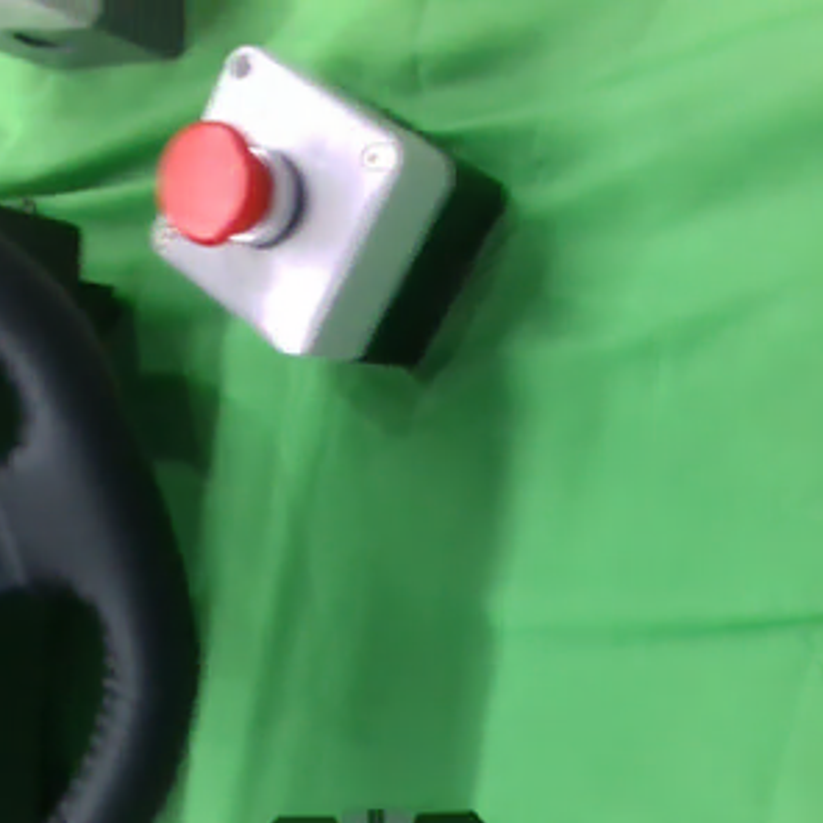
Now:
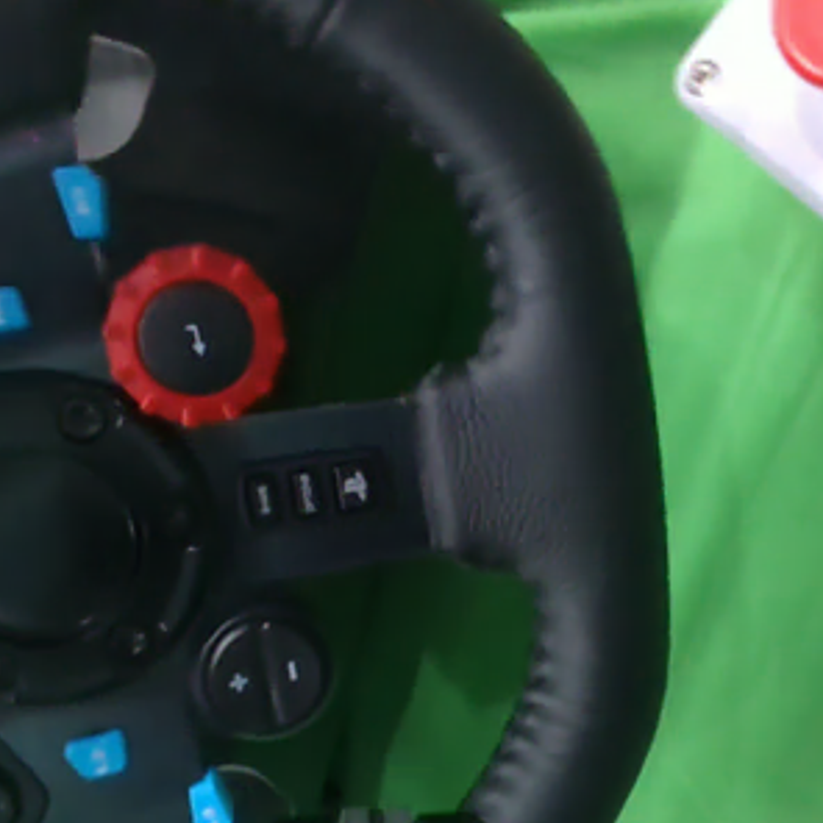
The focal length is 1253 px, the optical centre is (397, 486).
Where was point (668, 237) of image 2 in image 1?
[226, 339]
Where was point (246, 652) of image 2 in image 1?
out of view
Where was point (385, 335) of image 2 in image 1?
hidden
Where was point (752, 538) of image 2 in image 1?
[309, 550]
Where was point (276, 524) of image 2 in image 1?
out of view
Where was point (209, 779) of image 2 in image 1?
out of view
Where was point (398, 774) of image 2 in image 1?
hidden
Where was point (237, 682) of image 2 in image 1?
out of view
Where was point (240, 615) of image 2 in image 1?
out of view
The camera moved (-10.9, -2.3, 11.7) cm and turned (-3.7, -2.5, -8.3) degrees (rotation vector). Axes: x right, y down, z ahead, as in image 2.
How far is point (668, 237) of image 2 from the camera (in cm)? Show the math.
Same point in image 1: (226, 339)
Lens distortion: small
Corrected for the turn = (226, 339) rotated by (3.7, 2.5, 8.3) degrees = (309, 238)
Disparity in x = 309 - 668 = -359 px
Pixels from centre = 309 - 397 = -88 px
Depth = (focal length · move right - pixels from centre · move ahead) / disparity = (1253 · (-10.9) - (-88) · 11.7) / (-359) = (-13657.7 - (-1029.6)) / (-359) = -12628.1 / (-359) = 35.2 cm
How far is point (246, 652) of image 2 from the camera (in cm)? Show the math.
Same point in image 1: out of view, so can't triangulate
Depth by eye ≈ 26.8 cm
